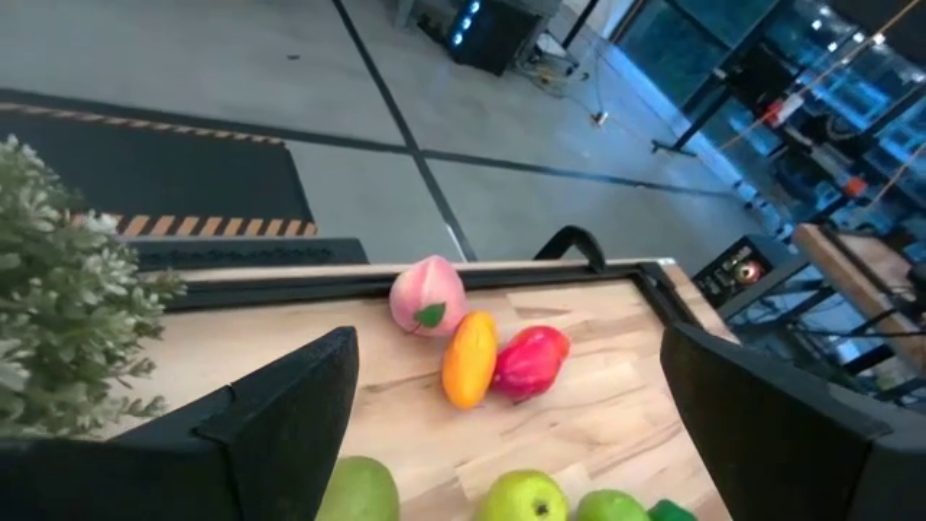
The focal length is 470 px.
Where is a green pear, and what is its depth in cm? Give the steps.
Location: (525, 498)
Edge pixels: (485, 495), (563, 495)
Size in the image = 563 - 485 = 78 px
True size ≈ 6.3 cm
Distance from the camera = focal length * true size / size in the image = 470 * 6.3 / 78 = 38.0 cm
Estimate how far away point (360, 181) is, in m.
2.056
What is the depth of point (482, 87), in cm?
345.6
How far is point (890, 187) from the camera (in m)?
3.524
